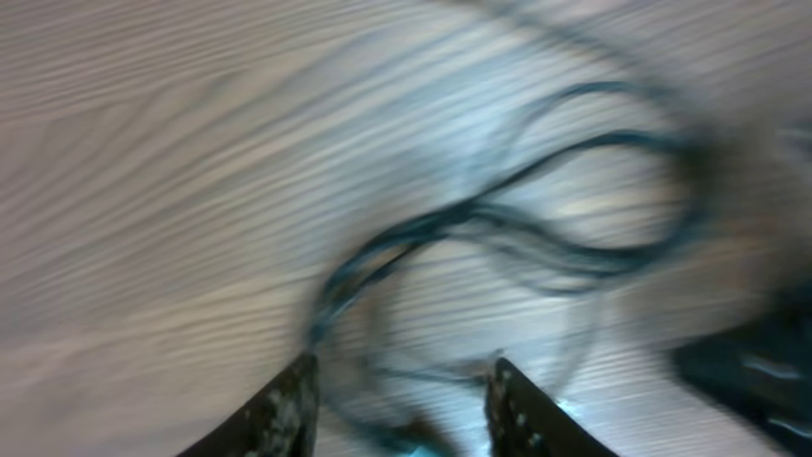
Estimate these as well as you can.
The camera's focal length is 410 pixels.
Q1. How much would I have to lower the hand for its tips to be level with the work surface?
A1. The drop is 142 millimetres.

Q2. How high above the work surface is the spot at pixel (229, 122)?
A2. Its height is 0 millimetres.

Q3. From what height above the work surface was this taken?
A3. It's 234 millimetres up.

